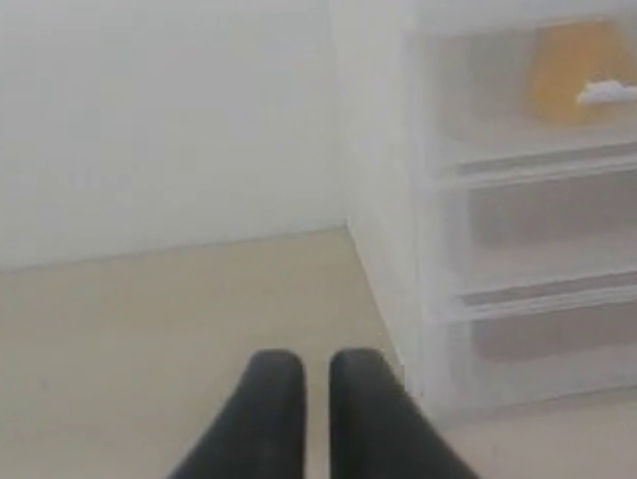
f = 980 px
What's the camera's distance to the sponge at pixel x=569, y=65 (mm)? 450
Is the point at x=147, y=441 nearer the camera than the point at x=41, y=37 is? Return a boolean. True
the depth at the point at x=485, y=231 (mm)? 483
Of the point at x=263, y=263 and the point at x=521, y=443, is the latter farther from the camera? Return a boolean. False
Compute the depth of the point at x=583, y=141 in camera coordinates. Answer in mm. 465
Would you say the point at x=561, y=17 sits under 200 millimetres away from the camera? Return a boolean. False
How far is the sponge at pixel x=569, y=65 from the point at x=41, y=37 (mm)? 357
